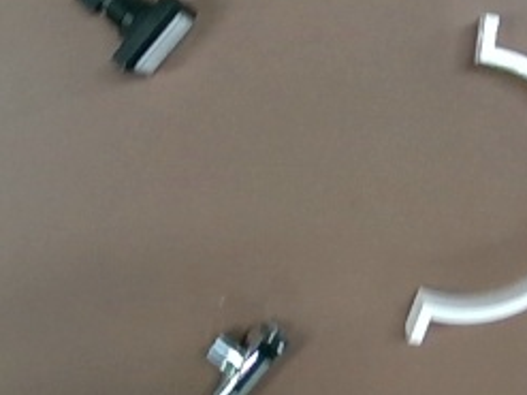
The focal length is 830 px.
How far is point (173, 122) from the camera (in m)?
0.49
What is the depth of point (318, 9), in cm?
48.6
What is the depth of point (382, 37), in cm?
48.8
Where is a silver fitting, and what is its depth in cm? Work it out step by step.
Pixel: (248, 353)
Endpoints: (214, 342), (260, 380)
Apparent size = sqrt((260 - 214)**2 + (380 - 342)**2) = 60 px
Real size ~ 3.6 cm
Depth = focal length * real size / apparent size = 830 * 3.6 / 60 = 49.8 cm
